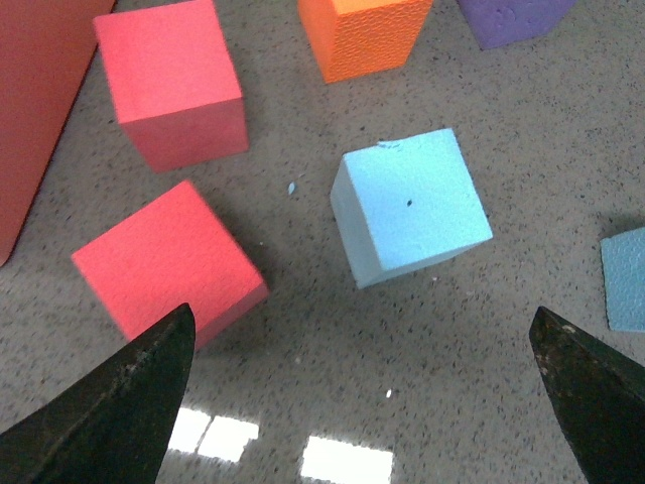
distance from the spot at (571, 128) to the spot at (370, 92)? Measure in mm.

152

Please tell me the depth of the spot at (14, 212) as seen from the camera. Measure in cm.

21

